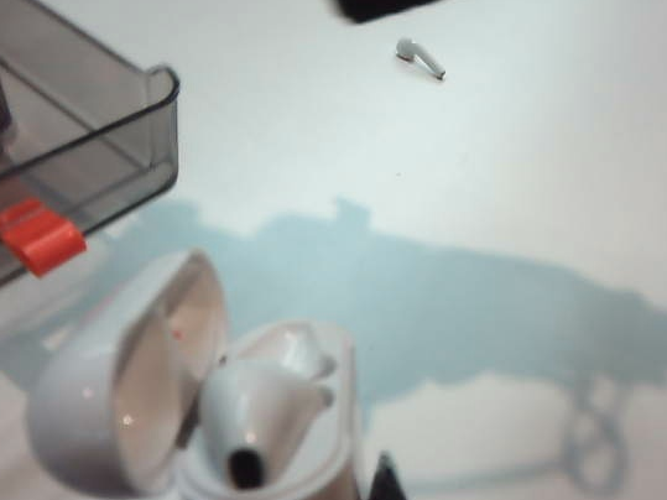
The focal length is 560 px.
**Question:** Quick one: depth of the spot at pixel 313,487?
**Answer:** I'd estimate 6.3 centimeters.

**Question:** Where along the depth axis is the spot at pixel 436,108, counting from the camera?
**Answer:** That's 38.0 centimeters.

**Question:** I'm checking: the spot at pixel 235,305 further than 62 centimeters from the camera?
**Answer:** No.

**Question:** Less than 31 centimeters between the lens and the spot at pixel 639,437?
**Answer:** Yes.

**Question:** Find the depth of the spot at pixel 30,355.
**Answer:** 21.9 centimeters or so.

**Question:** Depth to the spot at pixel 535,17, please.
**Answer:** Roughly 50.1 centimeters from the viewpoint.

